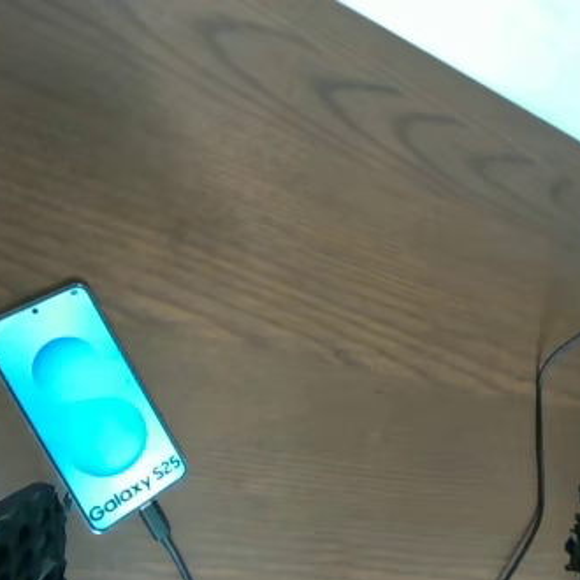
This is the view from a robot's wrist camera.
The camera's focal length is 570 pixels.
What size is the phone at x=58, y=357 along its longest edge, in centimetres?
Answer:
about 14.4 cm
how far away is the phone at x=58, y=357 from the camera in this shot
(Unit: centimetres)
Answer:
about 35.2 cm
